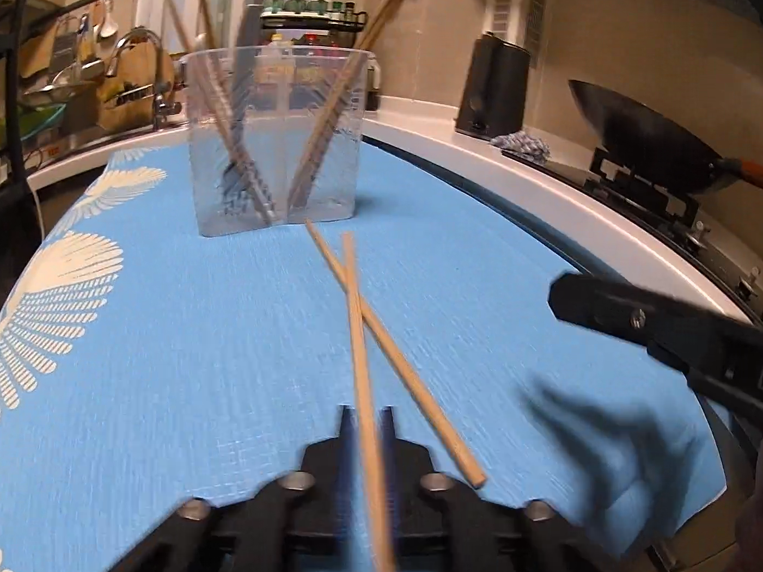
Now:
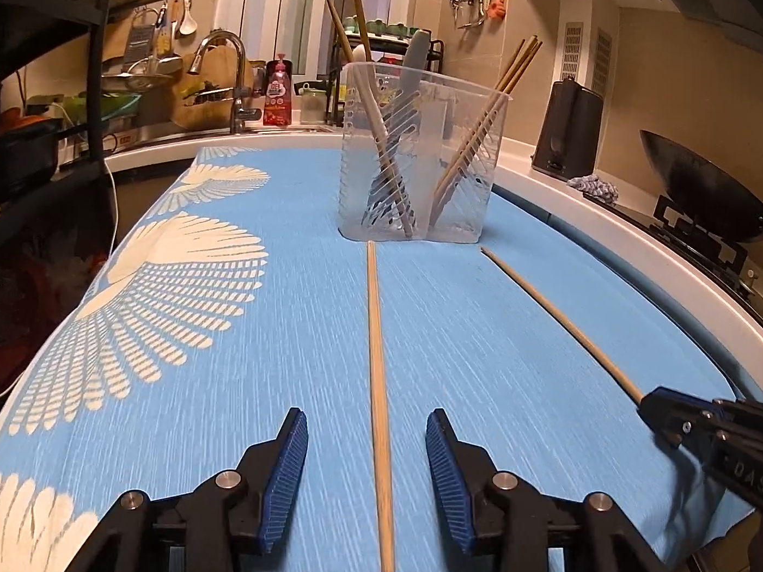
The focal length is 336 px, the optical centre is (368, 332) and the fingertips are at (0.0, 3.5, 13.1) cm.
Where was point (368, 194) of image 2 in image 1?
[218, 184]
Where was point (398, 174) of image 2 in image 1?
[246, 158]
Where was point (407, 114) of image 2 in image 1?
[242, 95]
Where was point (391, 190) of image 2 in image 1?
[239, 176]
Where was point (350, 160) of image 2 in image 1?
[195, 152]
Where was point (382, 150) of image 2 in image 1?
[227, 136]
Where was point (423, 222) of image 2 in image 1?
[283, 205]
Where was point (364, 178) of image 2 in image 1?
[209, 168]
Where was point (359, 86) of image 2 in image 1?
[197, 75]
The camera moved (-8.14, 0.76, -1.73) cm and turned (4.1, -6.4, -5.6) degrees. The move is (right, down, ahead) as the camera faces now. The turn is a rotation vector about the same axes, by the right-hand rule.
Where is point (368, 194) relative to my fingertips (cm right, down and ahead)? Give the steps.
Match in image 1: (218, 184)
Lens distortion: too large to triangulate
Depth: about 26.5 cm
Right of the camera: about 0.0 cm
Down from the camera: about -11.6 cm
Offset = (right, down, depth) - fingertips = (0.0, -11.6, 26.5) - (0.0, 3.5, 13.1) = (0.0, -15.1, 13.4) cm
Between the fingers? no
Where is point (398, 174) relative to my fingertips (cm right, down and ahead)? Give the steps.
Match in image 1: (246, 158)
Lens distortion: too large to triangulate
Depth: about 25.9 cm
Right of the camera: about 2.6 cm
Down from the camera: about -13.2 cm
Offset = (right, down, depth) - fingertips = (2.6, -13.2, 25.9) - (0.0, 3.5, 13.1) = (2.6, -16.7, 12.8) cm
Between the fingers? no
